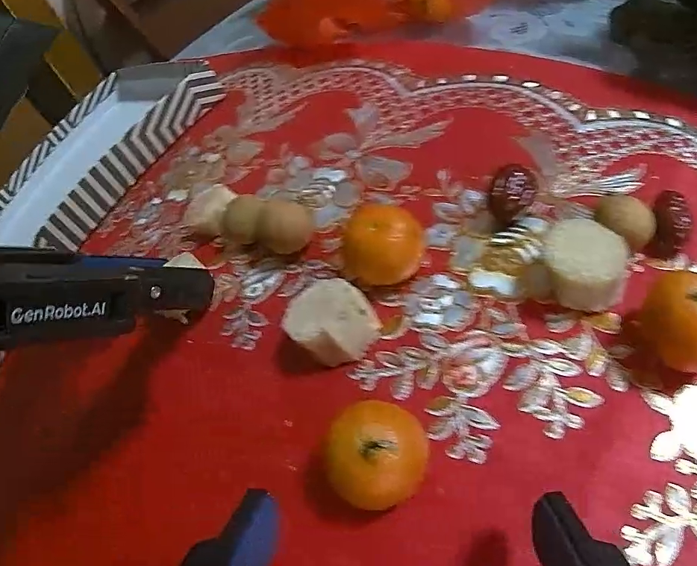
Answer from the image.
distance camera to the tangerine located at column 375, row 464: 11.9 centimeters
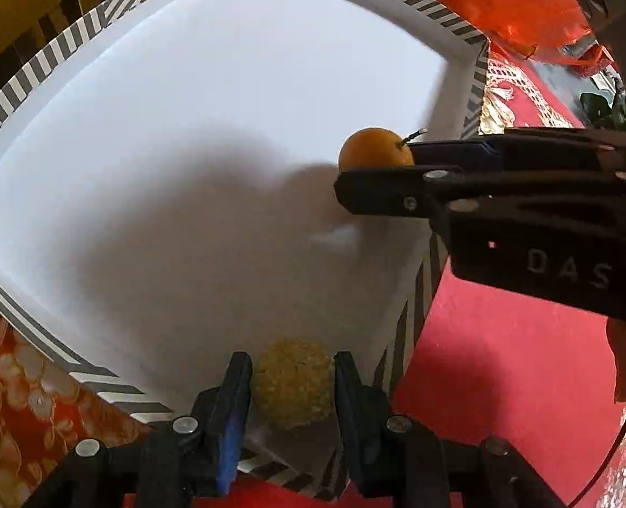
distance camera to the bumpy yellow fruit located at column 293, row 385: 10.6 centimeters
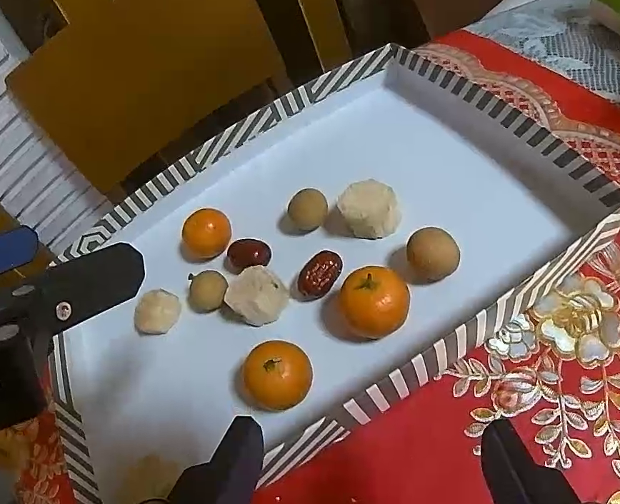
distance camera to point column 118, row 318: 28.7 centimeters
